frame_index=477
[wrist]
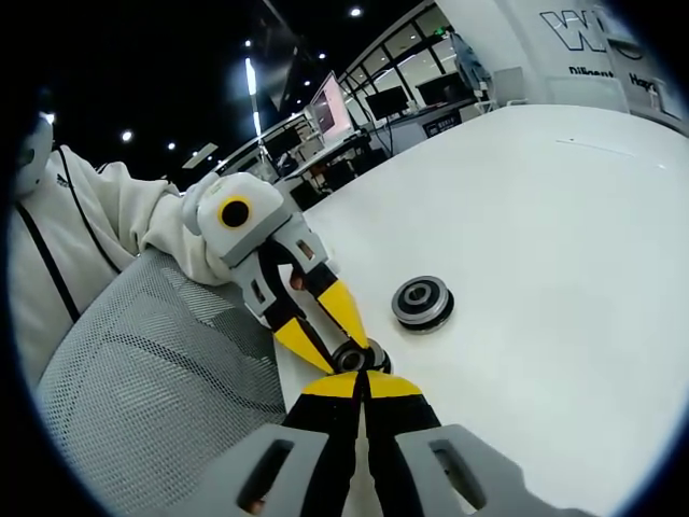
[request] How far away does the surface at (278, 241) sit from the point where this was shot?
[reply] 17.6 centimetres
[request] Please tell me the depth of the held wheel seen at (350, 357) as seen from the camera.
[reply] 14.7 centimetres
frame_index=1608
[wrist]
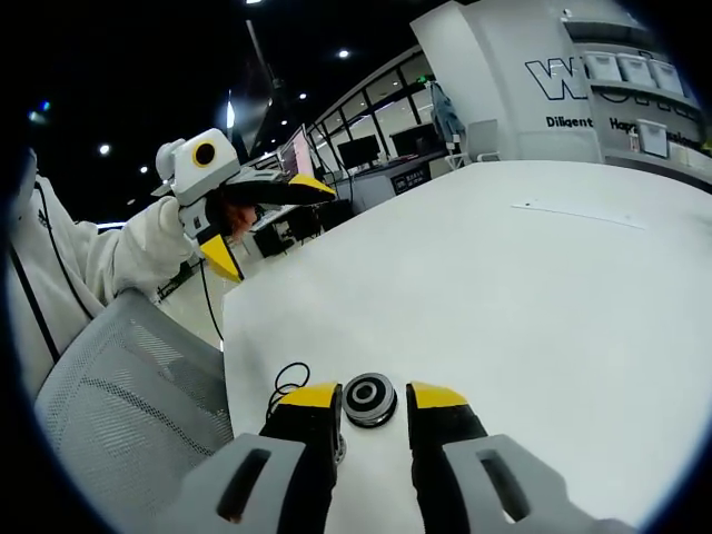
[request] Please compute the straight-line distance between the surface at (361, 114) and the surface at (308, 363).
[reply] 467.0 centimetres
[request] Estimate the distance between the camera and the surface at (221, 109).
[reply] 234.9 centimetres
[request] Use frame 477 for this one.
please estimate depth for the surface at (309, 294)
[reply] 27.0 centimetres
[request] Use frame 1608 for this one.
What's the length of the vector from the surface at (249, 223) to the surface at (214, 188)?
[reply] 6.2 centimetres
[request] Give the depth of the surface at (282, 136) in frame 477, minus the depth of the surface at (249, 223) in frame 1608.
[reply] 286.3 centimetres
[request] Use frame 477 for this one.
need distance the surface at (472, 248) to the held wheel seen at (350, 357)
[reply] 14.3 centimetres
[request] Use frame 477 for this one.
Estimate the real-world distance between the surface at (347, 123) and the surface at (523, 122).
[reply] 55.9 centimetres
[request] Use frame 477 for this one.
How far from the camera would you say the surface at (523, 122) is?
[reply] 41.7 centimetres
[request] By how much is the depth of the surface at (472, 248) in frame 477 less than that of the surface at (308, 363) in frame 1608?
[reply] 4.7 centimetres
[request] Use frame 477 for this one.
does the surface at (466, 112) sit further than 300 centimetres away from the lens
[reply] no
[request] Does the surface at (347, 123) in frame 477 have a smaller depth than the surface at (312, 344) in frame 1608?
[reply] no
